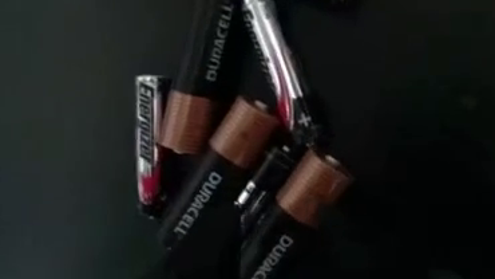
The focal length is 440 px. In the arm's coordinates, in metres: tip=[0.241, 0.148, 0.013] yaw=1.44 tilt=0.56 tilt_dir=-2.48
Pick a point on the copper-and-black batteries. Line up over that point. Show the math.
Copper-and-black batteries: pixel (268, 272)
Spot straight below the gripper: (288, 220)
Error right in the picture ≈ -0.007 m
Error up in the picture ≈ -0.016 m
Picture right, in the arm's axes = (cos(yaw), sin(yaw)) = (cos(1.44), sin(1.44)) = (0.130, 0.991)
Picture up, in the arm's axes = (-sin(yaw), cos(yaw)) = (-0.991, 0.130)
Move = error right · picture right + error up · picture up = -0.007 · (0.130, 0.991) + (-0.016) · (-0.991, 0.130) = (0.015, -0.009) m
New position = tip + move = (0.241, 0.148) + (0.015, -0.009) = (0.256, 0.139) m
Distance to move = √(0.015² + (-0.009)²) = 0.017 m
Already lined up (within 0.02 m)? 0.017 < 0.02, so yes
